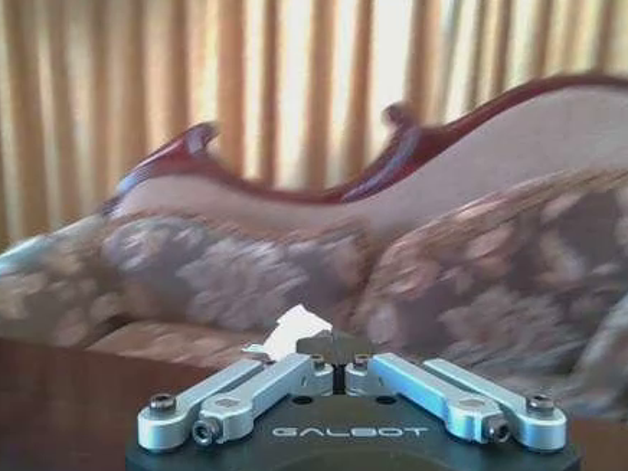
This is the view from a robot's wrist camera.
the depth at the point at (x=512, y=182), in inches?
57.2 in
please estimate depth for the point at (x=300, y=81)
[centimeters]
207.2 cm
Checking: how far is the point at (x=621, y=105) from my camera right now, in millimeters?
1425 mm
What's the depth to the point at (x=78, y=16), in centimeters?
215.3 cm
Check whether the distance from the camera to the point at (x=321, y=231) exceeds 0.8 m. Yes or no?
Yes
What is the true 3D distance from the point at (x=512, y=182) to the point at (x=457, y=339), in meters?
0.441 m
